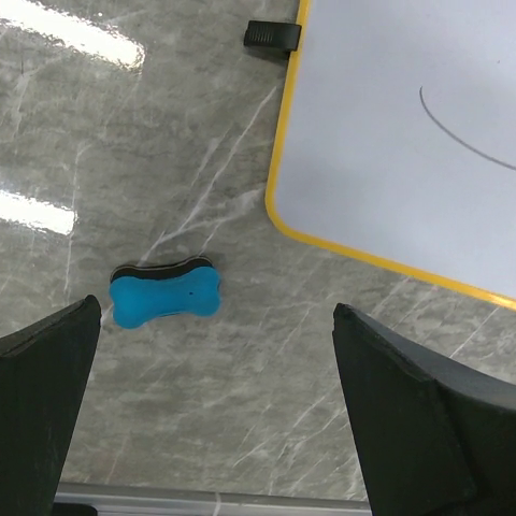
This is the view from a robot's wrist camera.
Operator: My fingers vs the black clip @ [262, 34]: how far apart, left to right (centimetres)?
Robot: The left/right gap between the gripper fingers and the black clip @ [262, 34] measures 2 cm to the right.
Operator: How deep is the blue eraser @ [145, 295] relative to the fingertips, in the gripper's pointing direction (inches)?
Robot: The forward offset of the blue eraser @ [145, 295] from the gripper's fingertips along the tool axis is 3 in.
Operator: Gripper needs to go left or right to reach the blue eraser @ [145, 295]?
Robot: Compared with the jaws, the blue eraser @ [145, 295] is off to the left.
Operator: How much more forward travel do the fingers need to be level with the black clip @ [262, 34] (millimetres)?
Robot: Along the gripper's pointing direction, the black clip @ [262, 34] lies ahead of the fingertips by 166 mm.
